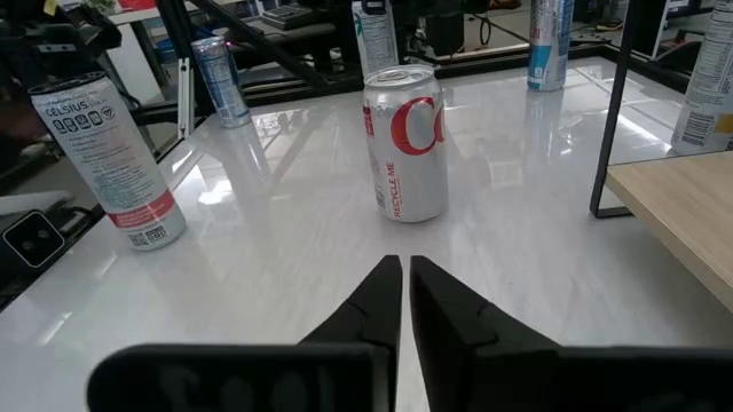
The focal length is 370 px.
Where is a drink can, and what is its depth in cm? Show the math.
Pixel: (218, 66)
Edge pixels: (208, 86), (237, 77)
Size in the image = √((237 − 208)² + (86 − 77)²) = 30 px
Actual size ≈ 4.9 cm
Distance = focal length × actual size / size in the image = 370 × 4.9 / 30 = 60.4 cm
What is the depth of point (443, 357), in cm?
7.1
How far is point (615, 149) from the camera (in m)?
0.388
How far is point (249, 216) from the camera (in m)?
0.388
